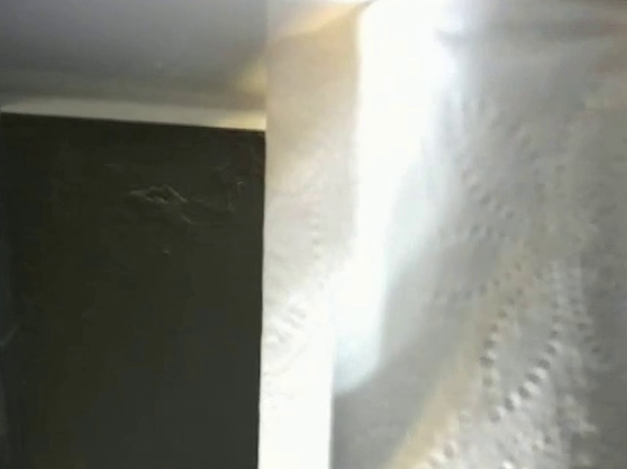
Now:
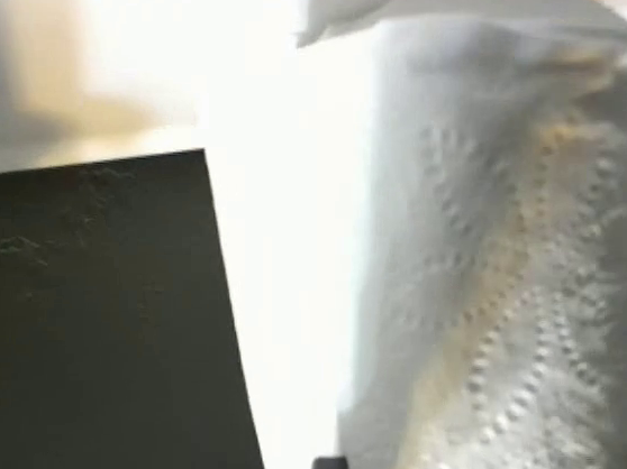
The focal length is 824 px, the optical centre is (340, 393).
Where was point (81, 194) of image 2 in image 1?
[239, 154]
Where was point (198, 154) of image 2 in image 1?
hidden
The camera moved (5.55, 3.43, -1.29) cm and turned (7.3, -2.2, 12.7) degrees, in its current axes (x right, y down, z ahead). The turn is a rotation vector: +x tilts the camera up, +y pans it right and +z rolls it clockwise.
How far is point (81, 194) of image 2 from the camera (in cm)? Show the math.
Match in image 1: (239, 154)
Lens distortion: small
Without the rotation = (239, 154) rotated by (-7.3, 2.2, -12.7) degrees = (236, 288)
Parallax in x = 236 - 81 = 155 px
Pixels from centre = 236 - 340 = -104 px
Depth = (focal length · move right - pixels from centre · move ahead) / parallax = (824 · 5.55 - (-104) · (-1.29)) / 155 = (4573.2 - 134.16) / 155 = 4439.04 / 155 = 28.6 cm
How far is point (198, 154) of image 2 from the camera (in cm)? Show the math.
Match in image 1: hidden, so can't triangulate
Depth ≈ 29.8 cm
